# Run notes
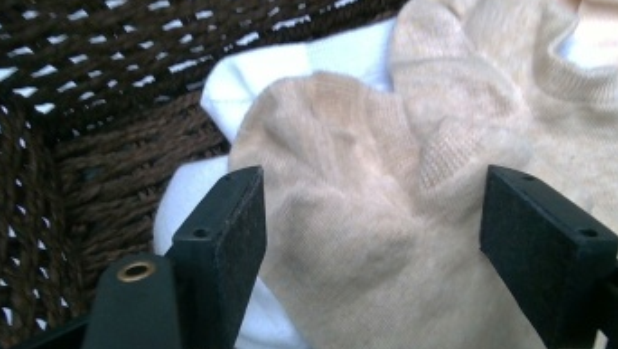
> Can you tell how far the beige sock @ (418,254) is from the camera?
107mm
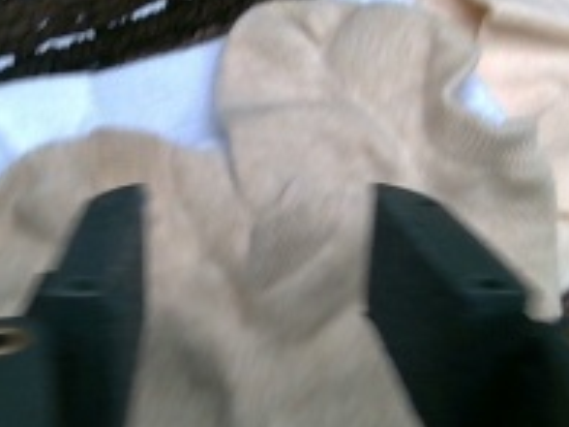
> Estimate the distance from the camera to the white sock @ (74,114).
175mm
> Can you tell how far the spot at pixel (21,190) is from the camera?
125mm
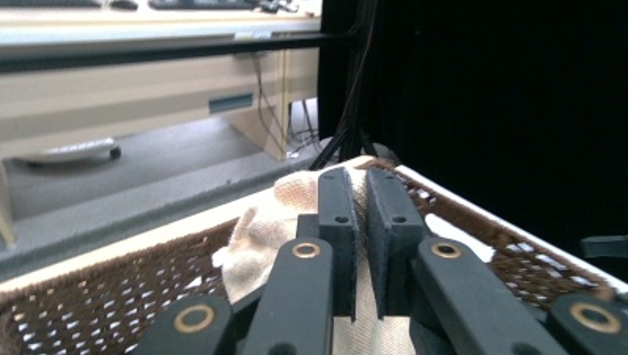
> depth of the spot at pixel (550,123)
1110mm
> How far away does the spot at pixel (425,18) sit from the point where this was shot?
1371mm
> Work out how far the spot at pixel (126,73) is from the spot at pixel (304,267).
1433mm
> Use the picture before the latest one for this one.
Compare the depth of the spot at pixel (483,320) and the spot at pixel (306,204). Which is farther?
the spot at pixel (306,204)
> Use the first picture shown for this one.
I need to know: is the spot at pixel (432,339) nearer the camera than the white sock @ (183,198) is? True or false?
true
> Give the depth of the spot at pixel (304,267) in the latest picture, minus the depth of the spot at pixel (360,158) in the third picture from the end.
-53mm
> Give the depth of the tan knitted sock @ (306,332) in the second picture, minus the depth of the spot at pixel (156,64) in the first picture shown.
-53mm
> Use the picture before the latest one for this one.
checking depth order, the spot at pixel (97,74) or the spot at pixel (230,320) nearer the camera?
the spot at pixel (230,320)
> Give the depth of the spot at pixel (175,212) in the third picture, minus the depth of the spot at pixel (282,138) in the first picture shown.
1303mm
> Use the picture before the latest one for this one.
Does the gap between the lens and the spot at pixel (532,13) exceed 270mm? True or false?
false
